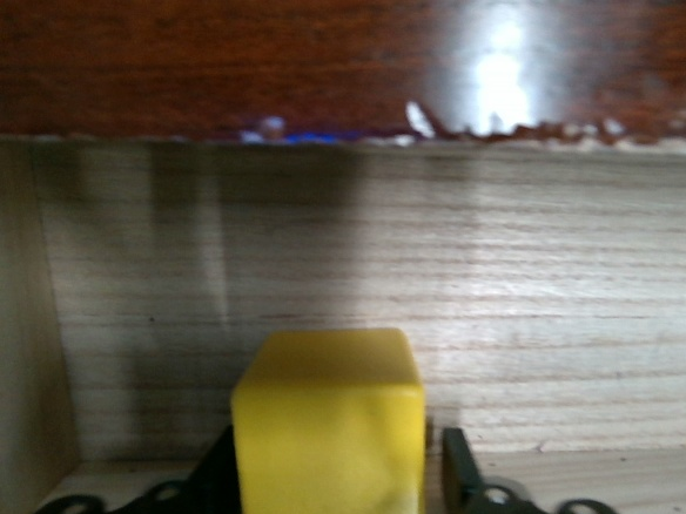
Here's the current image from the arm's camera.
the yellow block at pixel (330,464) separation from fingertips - 47mm.
